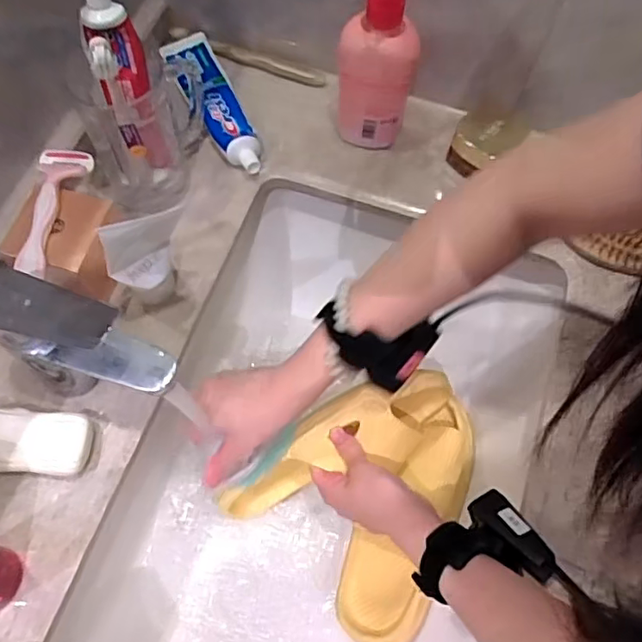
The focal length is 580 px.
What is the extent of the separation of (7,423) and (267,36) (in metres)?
0.47

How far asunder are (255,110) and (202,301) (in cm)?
21.9

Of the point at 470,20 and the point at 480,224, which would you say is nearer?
the point at 480,224

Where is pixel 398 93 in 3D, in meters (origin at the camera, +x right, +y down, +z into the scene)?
(0.071, -0.208, 0.543)

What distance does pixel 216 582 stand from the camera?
574 mm

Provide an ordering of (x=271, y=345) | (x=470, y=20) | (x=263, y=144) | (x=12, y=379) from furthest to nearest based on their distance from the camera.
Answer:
(x=271, y=345) → (x=263, y=144) → (x=470, y=20) → (x=12, y=379)

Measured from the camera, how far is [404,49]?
0.50 m

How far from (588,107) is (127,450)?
519 millimetres

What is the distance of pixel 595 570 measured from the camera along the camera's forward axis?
1.420 feet

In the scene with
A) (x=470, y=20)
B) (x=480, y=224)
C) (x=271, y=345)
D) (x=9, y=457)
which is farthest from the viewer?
(x=271, y=345)

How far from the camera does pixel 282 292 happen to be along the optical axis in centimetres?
68.2

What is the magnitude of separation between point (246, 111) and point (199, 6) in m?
0.13

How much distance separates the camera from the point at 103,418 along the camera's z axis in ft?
1.57

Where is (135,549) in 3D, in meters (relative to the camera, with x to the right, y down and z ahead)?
(-0.186, 0.229, 0.577)

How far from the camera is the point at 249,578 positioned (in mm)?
577

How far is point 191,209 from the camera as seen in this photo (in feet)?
1.87

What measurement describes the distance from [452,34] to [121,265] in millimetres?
368

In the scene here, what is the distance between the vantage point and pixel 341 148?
609 millimetres

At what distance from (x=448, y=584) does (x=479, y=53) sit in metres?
0.47

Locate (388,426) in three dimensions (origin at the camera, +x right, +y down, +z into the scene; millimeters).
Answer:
(61, 96, 521)

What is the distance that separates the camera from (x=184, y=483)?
0.61 meters

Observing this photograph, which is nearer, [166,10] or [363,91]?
[363,91]

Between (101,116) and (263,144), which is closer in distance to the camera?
(101,116)
